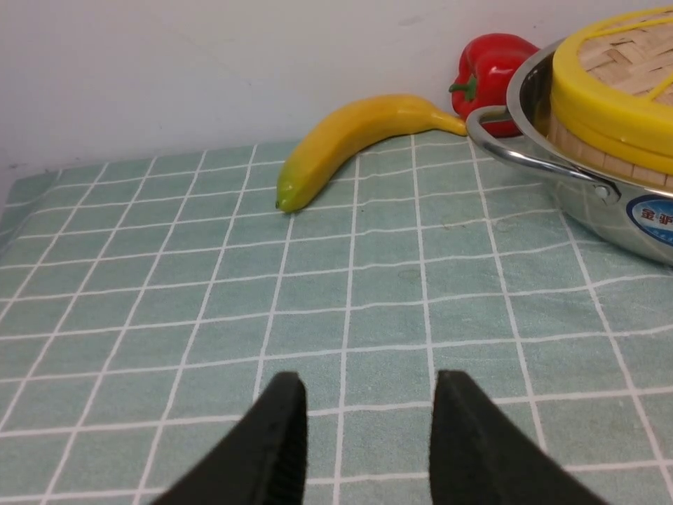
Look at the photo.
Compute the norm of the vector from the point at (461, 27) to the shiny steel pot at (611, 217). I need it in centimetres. It's about 25 cm.
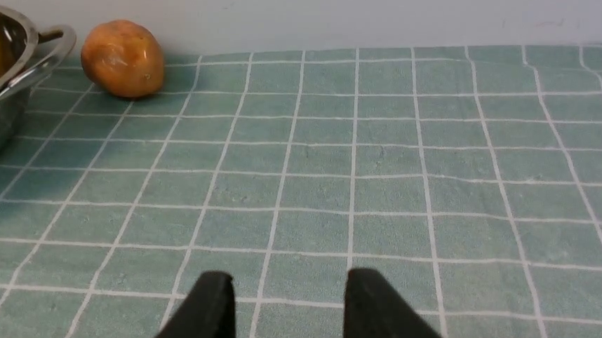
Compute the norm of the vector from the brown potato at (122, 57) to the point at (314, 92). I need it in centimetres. It's about 15 cm.
